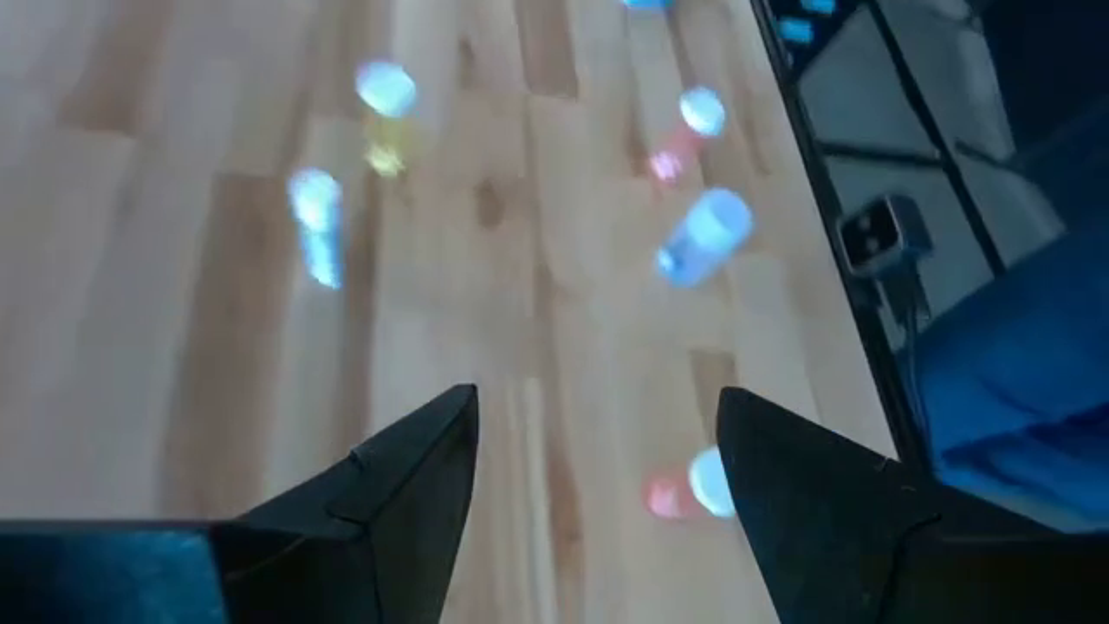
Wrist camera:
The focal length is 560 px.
Give me the width of the larger labelled bottle seen at (x=718, y=224), please.
[1] 0.7 centimetres [2] 3.2 centimetres [3] 7.1 centimetres [4] 1.5 centimetres
Answer: 2
What is the maximum extent of the larger labelled bottle seen at (x=718, y=224)?
[1] 6.8 centimetres [2] 10.9 centimetres
Answer: 1
